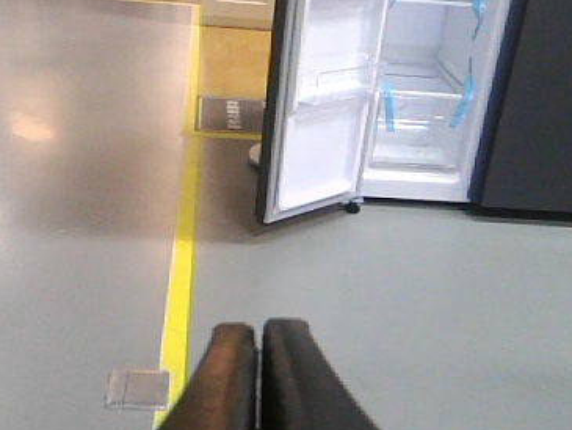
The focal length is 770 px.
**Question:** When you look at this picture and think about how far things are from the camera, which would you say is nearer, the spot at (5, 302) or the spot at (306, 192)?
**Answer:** The spot at (5, 302)

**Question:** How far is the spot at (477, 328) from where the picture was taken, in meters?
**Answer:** 1.84 m

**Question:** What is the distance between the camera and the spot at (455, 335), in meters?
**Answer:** 1.81 m

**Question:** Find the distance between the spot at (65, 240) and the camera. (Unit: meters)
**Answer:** 2.02 m

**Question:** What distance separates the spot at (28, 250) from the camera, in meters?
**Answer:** 1.96 m

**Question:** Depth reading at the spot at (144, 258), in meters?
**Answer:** 1.98 m

